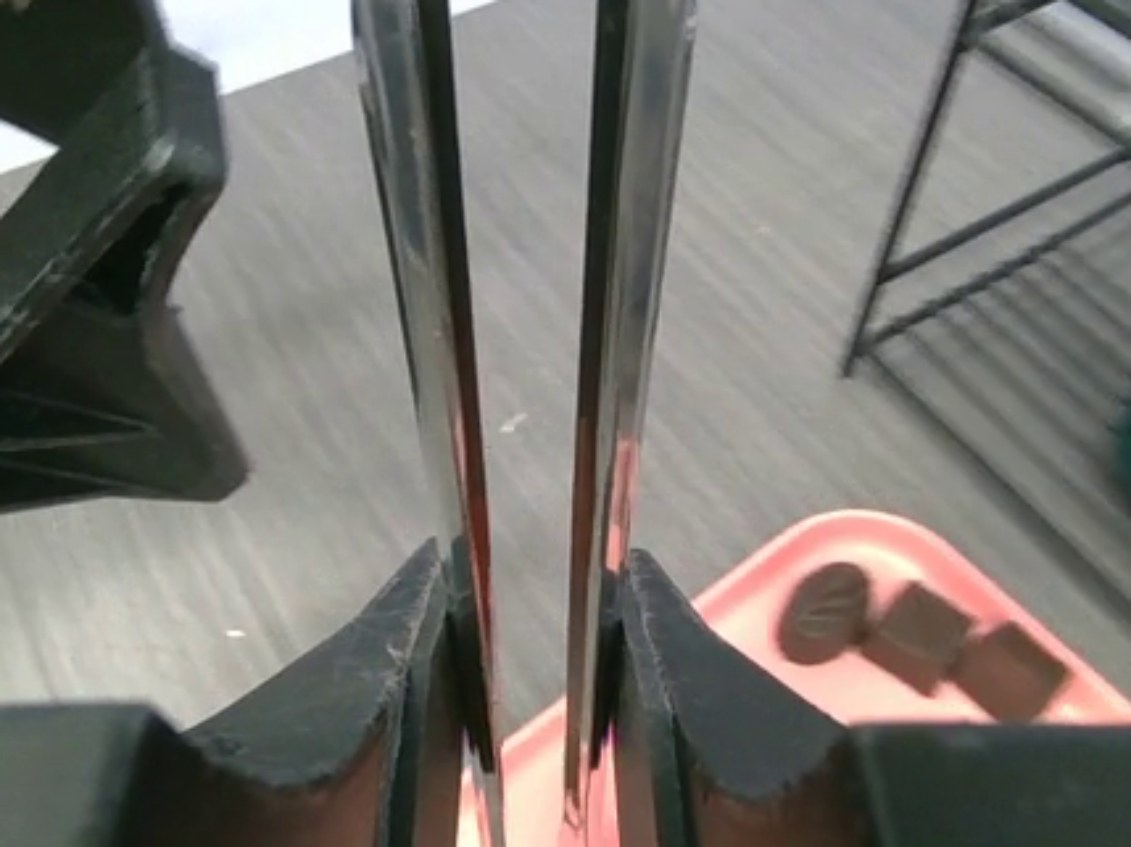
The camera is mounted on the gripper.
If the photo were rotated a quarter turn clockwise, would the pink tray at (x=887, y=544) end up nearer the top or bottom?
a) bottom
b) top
a
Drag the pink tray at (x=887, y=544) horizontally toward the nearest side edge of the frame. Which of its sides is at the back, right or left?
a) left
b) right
a
